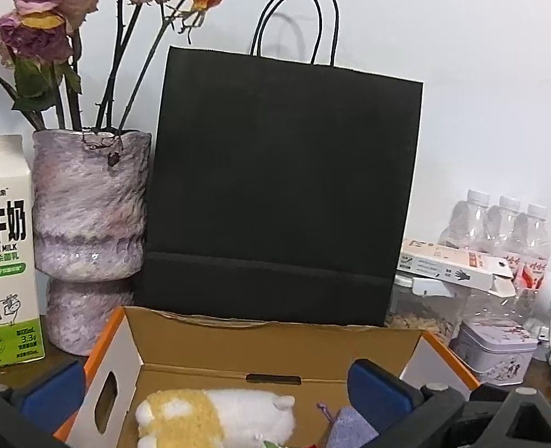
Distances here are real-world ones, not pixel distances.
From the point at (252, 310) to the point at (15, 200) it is 9.9 inches.
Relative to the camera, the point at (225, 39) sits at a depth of 17.7 inches.
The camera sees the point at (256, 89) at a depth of 14.5 inches.
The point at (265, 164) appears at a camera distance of 14.9 inches.
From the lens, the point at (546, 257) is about 20.2 inches away.
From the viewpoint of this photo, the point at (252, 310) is 15.7 inches away.
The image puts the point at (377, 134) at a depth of 14.9 inches.
